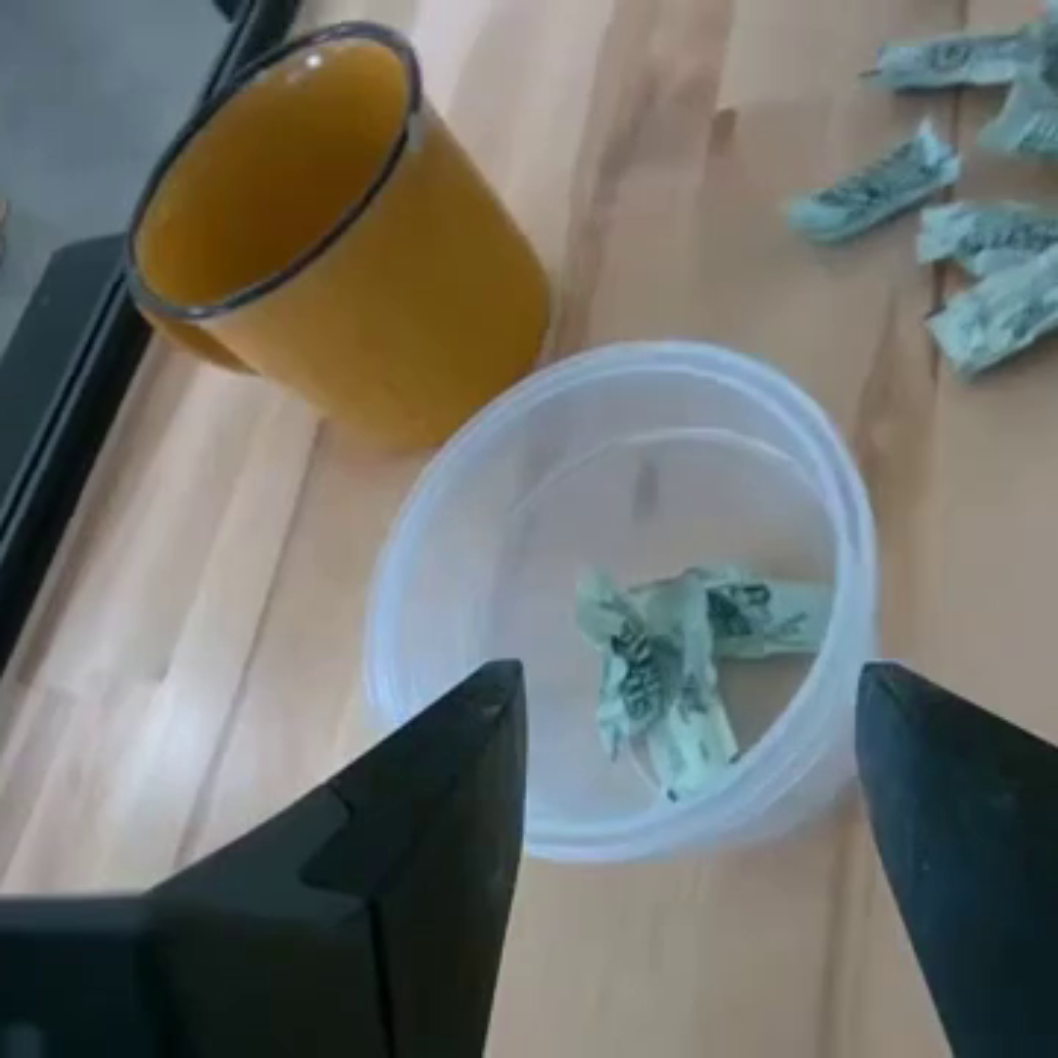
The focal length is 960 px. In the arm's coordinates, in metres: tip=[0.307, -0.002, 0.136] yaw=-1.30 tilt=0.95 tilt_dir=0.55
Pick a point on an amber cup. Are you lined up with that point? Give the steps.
Amber cup: pixel (342, 236)
Where the gripper would land, going straight down: (870, 909)
Offset right in the image ≈ -0.102 m
Offset up in the image ≈ 0.161 m
Image right, in the arm's axes = (cos(yaw), sin(yaw)) = (cos(-1.30), sin(-1.30)) = (0.267, -0.964)
Image up, in the arm's axes = (-sin(yaw), cos(yaw)) = (0.964, 0.267)
Move = offset right · image right + offset up · image up = -0.102 · (0.267, -0.964) + 0.161 · (0.964, 0.267) = (0.128, 0.141) m
Target = tip + move = (0.307, -0.002) + (0.128, 0.141) = (0.435, 0.139) m
Length of the move = √(0.128² + 0.141²) = 0.190 m
Lined up (within 0.02 m)? 0.190 ≥ 0.02, so no
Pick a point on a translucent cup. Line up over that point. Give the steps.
Translucent cup: pixel (627, 592)
Where the gripper would land, going straight down: (870, 909)
Offset right in the image ≈ -0.049 m
Offset up in the image ≈ 0.080 m
Image right, in the arm's axes = (cos(yaw), sin(yaw)) = (cos(-1.30), sin(-1.30)) = (0.267, -0.964)
Image up, in the arm's axes = (-sin(yaw), cos(yaw)) = (0.964, 0.267)
Move = offset right · image right + offset up · image up = -0.049 · (0.267, -0.964) + 0.080 · (0.964, 0.267) = (0.064, 0.069) m
Target = tip + move = (0.307, -0.002) + (0.064, 0.069) = (0.371, 0.067) m
Length of the move = √(0.064² + 0.069²) = 0.094 m
Lined up before the move (within 0.02 m)? 0.094 ≥ 0.02, so no
